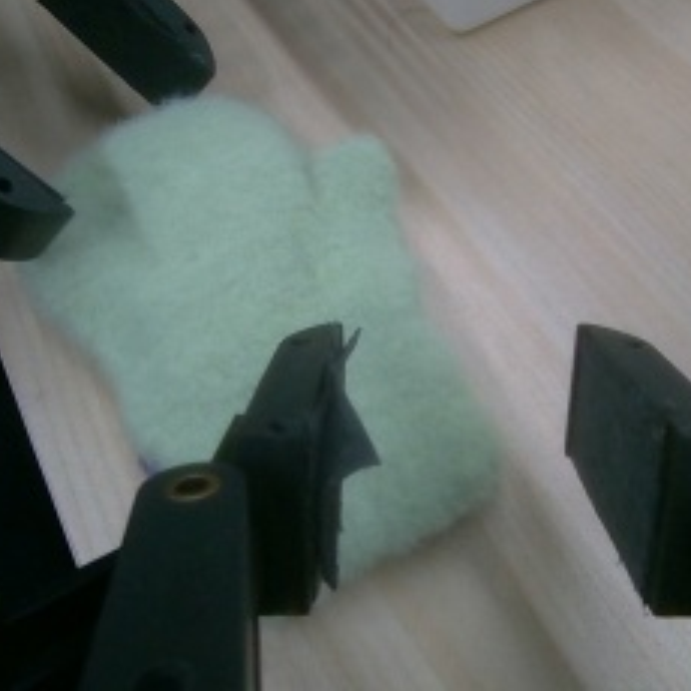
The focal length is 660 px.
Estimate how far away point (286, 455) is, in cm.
6.4
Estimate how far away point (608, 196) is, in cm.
16.1
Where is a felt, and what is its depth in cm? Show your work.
Location: (229, 247)
Edge pixels: (131, 429), (402, 245)
Apparent span = √((402 - 131)² + (429 - 245)²) = 328 px
Actual span ≈ 6.1 cm
Depth = focal length × actual span / apparent span = 660 × 6.1 / 328 = 12.3 cm
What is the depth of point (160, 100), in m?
0.17
